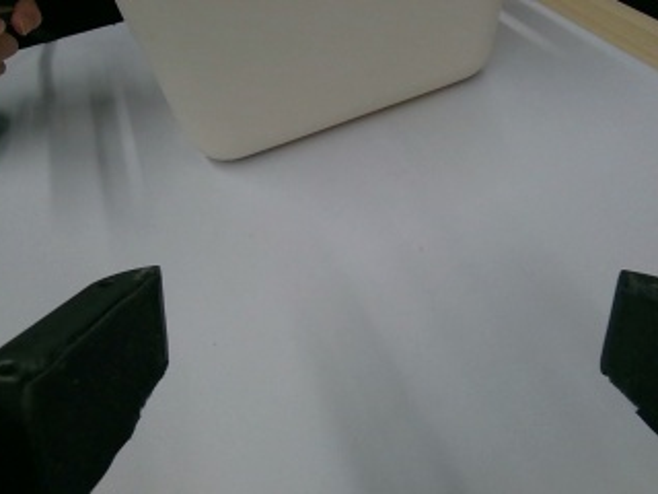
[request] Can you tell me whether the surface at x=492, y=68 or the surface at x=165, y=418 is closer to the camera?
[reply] The surface at x=165, y=418
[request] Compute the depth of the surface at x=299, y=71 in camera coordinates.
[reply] Approx. 11.0 inches
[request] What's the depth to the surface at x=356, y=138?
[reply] Approx. 12.8 inches
